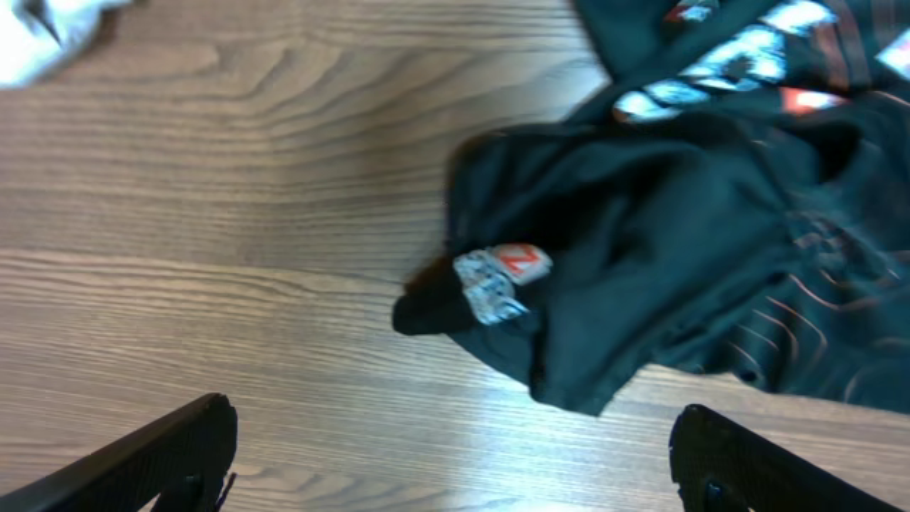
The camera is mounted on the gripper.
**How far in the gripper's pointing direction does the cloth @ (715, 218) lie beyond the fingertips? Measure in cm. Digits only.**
11.5

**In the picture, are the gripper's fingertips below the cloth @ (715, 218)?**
yes

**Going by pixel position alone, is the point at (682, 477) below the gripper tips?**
yes

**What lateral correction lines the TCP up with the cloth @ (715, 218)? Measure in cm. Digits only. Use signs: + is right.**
11.2

